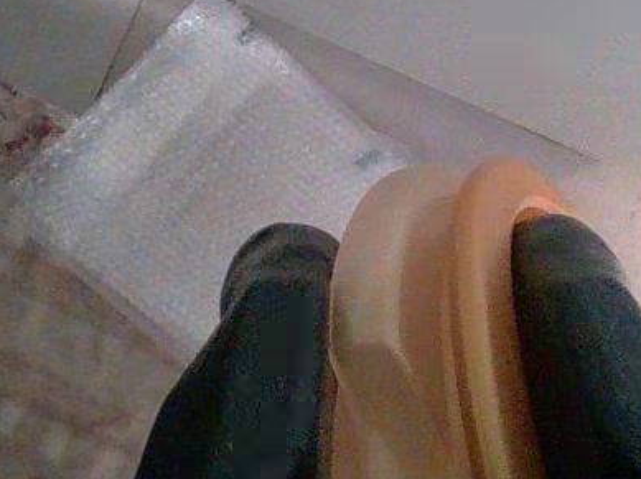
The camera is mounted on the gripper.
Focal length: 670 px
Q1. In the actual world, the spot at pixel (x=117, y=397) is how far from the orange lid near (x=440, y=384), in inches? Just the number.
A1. 25.5

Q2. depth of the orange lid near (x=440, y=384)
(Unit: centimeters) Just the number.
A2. 6.7

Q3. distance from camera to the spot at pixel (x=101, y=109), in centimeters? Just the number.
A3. 65.8

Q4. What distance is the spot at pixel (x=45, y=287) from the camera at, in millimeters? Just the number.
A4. 666

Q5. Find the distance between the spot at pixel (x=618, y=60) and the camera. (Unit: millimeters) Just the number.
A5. 393

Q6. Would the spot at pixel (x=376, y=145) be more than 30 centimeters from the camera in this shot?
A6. yes

